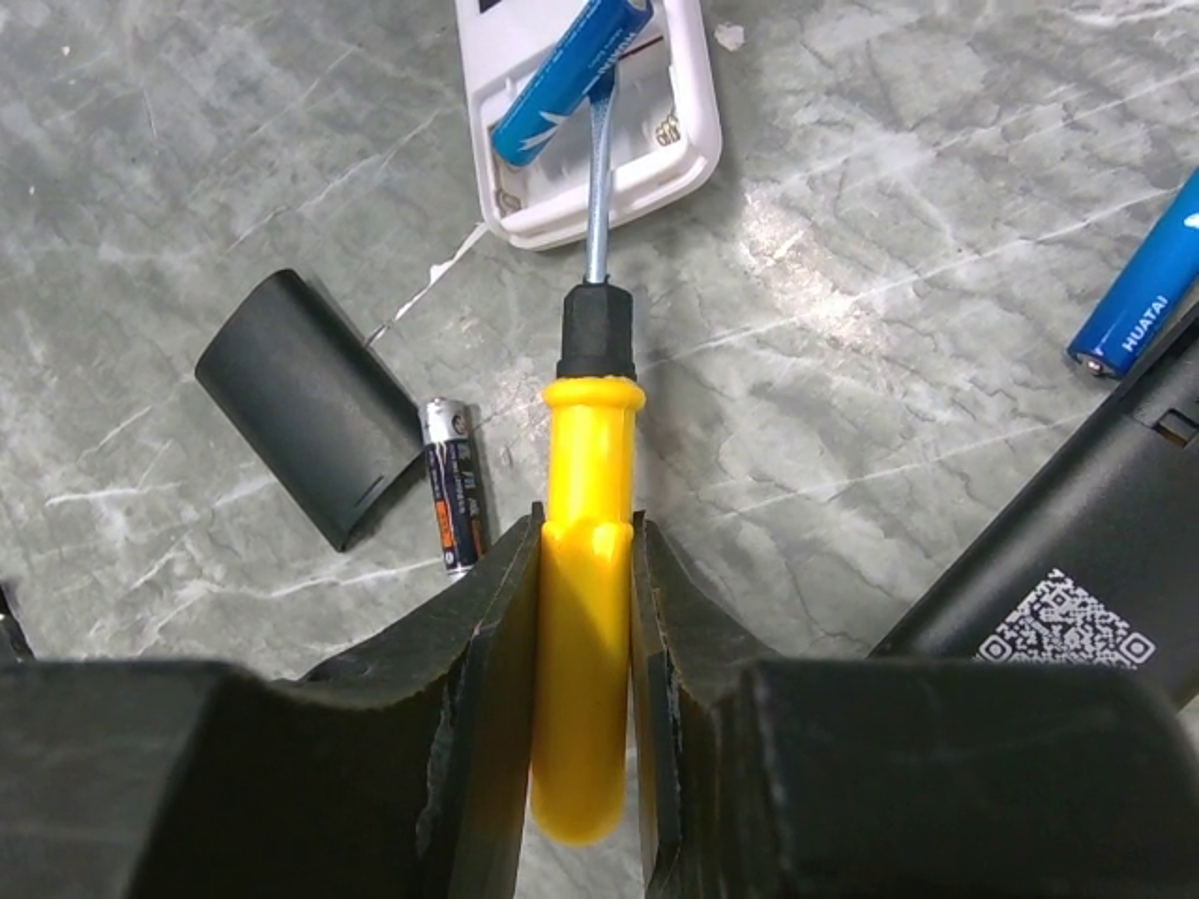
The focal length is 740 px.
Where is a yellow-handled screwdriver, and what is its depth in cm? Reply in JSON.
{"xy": [592, 401], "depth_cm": 12.7}
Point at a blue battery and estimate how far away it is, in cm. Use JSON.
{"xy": [1158, 276], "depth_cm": 12.3}
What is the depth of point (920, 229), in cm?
14.4
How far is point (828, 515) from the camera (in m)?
0.147
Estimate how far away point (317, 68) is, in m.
0.194
